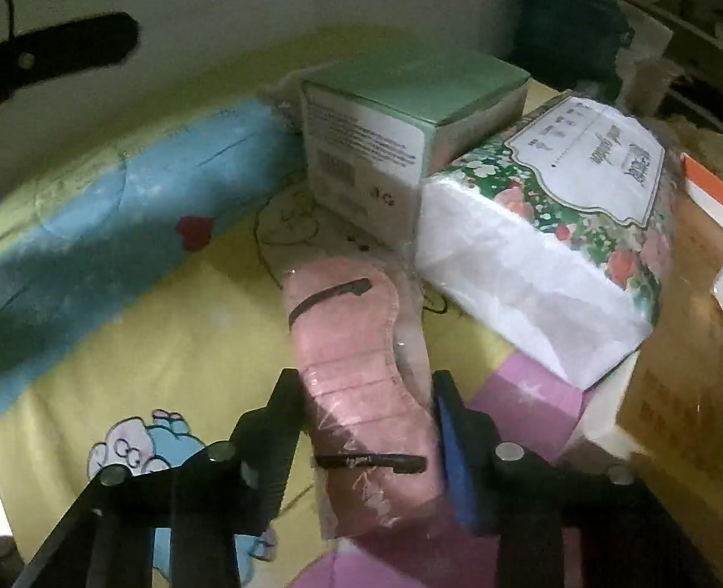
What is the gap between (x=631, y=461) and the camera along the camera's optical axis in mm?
76

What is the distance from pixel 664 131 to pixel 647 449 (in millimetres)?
1166

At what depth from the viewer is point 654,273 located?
8.2cm

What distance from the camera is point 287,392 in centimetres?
10.5

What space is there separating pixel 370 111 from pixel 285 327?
0.083 metres

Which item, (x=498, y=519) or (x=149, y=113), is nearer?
(x=498, y=519)

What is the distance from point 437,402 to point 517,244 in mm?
51

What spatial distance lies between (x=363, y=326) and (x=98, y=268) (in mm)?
141

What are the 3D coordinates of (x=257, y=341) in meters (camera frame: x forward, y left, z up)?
(0.133, 0.038, -0.018)

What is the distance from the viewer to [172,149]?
0.214m

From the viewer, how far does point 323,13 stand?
0.371m

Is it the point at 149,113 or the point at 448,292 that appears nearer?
the point at 448,292

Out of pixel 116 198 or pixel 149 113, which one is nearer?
pixel 116 198

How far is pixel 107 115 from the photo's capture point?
26.4 centimetres

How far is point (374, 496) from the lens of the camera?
8.9 centimetres

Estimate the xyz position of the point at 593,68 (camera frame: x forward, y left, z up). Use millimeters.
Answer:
(610, -524, 505)

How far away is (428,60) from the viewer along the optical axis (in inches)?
5.28
